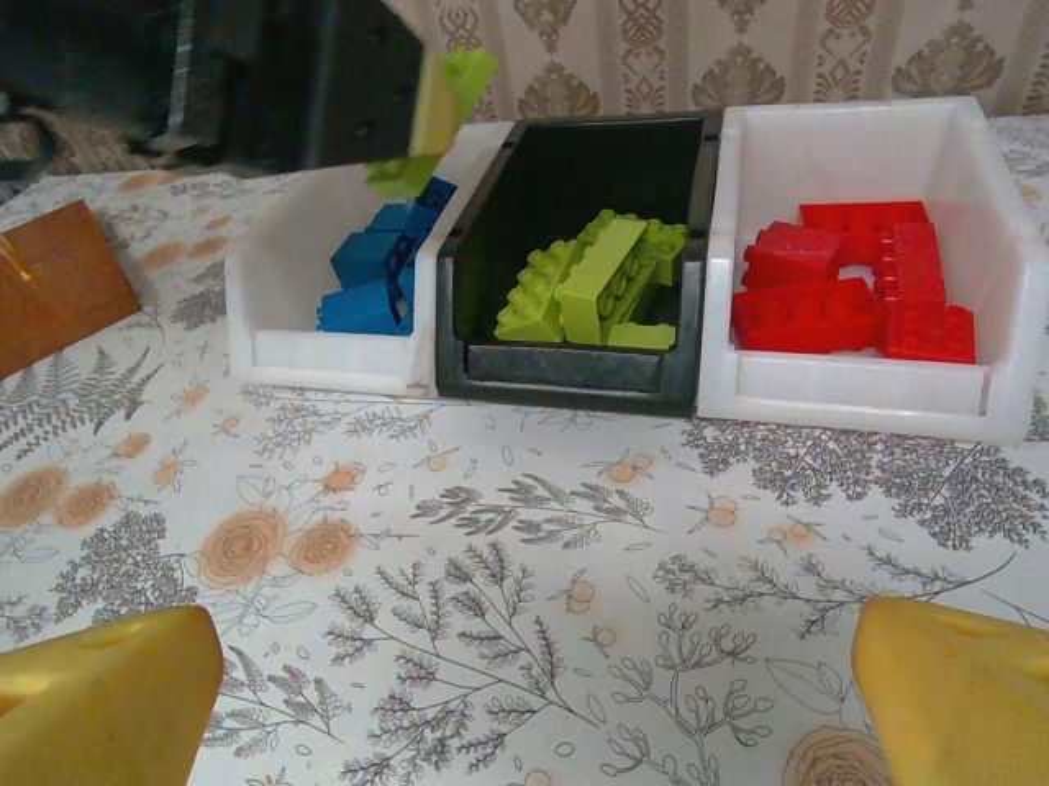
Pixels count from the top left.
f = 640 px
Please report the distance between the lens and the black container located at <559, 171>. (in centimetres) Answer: About 39.1 cm.
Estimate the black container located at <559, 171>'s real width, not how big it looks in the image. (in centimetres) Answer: About 11.9 cm.
